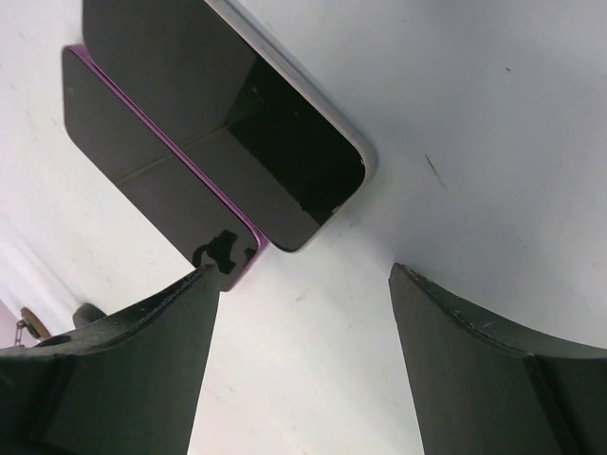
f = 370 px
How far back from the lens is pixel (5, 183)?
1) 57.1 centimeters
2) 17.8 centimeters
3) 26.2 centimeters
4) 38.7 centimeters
4
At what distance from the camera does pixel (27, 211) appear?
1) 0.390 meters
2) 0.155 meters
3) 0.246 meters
1
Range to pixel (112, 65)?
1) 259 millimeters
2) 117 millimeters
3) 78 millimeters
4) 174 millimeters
4
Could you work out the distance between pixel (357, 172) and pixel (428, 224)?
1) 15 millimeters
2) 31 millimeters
2
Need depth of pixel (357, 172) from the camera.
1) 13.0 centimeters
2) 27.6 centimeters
1
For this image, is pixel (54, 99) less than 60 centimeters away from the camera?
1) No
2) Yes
2
